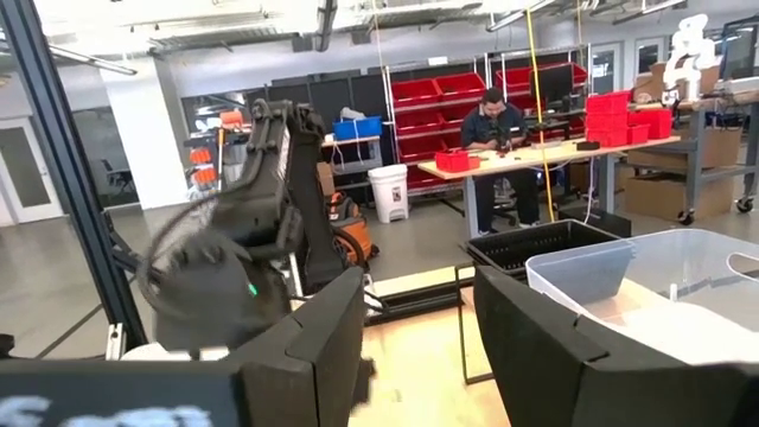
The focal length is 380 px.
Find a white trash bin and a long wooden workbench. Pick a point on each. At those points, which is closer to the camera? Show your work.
White trash bin: at (388, 189), depth ≈ 389.7 cm
Long wooden workbench: at (557, 151), depth ≈ 267.8 cm
Depths: 267.8 < 389.7
Answer: long wooden workbench
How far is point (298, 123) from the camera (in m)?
0.506
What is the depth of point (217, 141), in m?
2.470
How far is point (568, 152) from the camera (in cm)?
258.7
